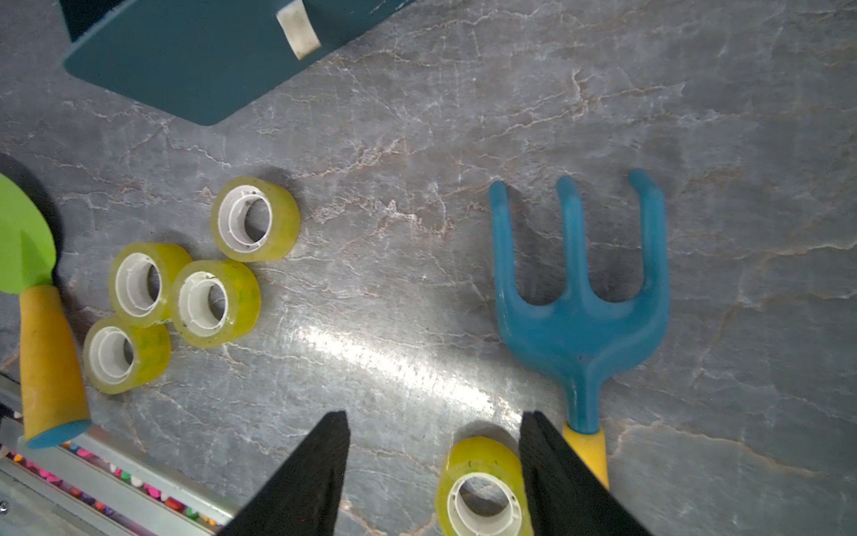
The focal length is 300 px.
Q: If you want to line up with the white plastic core seen at 245,194, is it a left or a right move? Tell me briefly.
A: Should be left.
Q: distance camera the white plastic core seen at 245,194
Give it in centimeters. Tell me briefly.
A: Roughly 17.3 cm.
Q: For the gripper to line up with the white plastic core seen at 245,194, what vertical move in the gripper frame is needed? Give it in centimeters. Tell me briefly.
A: Move 4.2 cm up.
